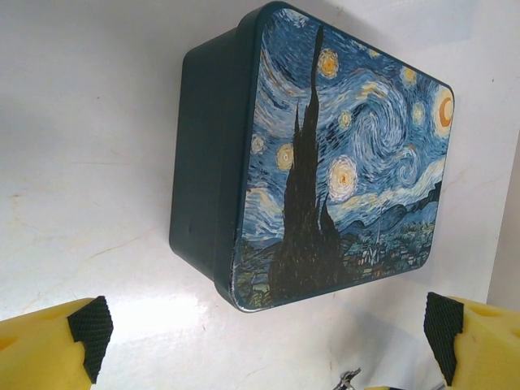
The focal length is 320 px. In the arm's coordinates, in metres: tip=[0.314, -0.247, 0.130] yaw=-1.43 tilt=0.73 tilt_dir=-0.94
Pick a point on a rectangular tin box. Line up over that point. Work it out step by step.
Rectangular tin box: pixel (313, 137)
Spot straight below the gripper: (144, 234)
Gap right in the picture ≈ 0.054 m
Gap up in the picture ≈ 0.052 m
Picture right, in the arm's axes = (cos(yaw), sin(yaw)) = (cos(-1.43), sin(-1.43)) = (0.140, -0.990)
Picture up, in the arm's axes = (-sin(yaw), cos(yaw)) = (0.990, 0.140)
Move = gap right × picture right + gap up × picture up = 0.054 × (0.140, -0.990) + 0.052 × (0.990, 0.140) = (0.059, -0.046) m
New position = tip + move = (0.314, -0.247) + (0.059, -0.046) = (0.373, -0.293) m
Distance to move = √(0.059² + (-0.046)²) = 0.075 m
Lined up to begin with (within 0.02 m)? 0.075 ≥ 0.02, so no
